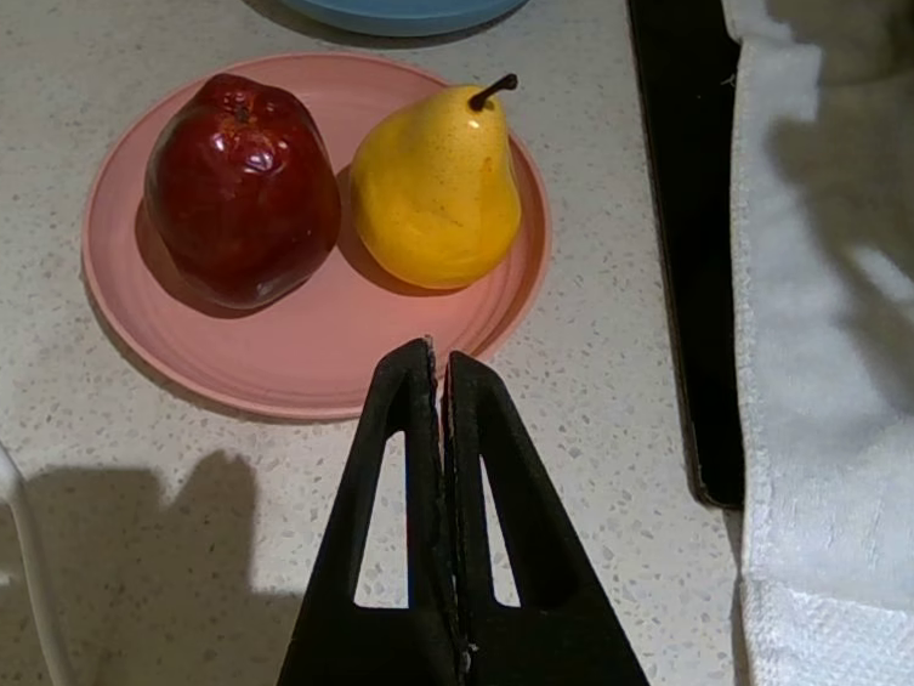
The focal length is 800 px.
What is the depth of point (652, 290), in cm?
35.6
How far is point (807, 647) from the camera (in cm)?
27.8
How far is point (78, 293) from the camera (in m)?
0.339
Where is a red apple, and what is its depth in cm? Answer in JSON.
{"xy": [239, 175], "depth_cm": 27.1}
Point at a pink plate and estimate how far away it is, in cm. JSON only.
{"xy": [278, 361], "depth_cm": 32.3}
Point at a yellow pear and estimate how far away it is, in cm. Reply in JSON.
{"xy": [433, 191], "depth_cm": 29.2}
